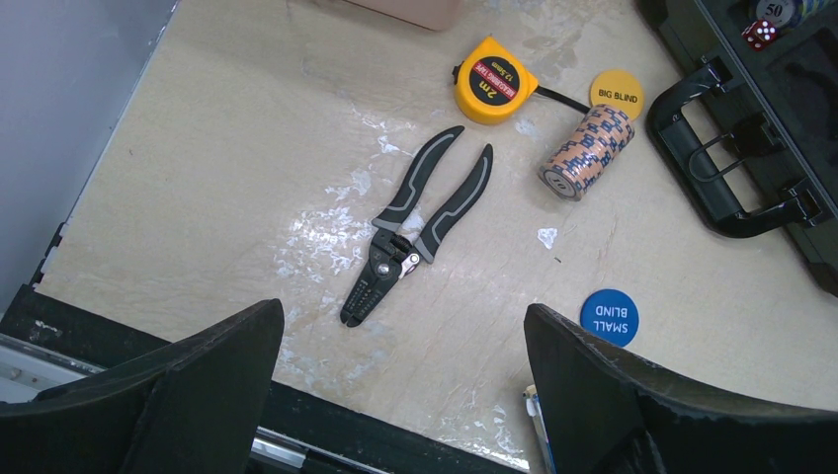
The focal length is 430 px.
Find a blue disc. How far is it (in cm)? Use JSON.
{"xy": [609, 318], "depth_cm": 34.4}
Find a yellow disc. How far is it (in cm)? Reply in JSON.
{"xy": [615, 88], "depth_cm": 36.0}
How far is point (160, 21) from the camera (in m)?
0.331
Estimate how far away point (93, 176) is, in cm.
31.5
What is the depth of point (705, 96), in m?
0.353
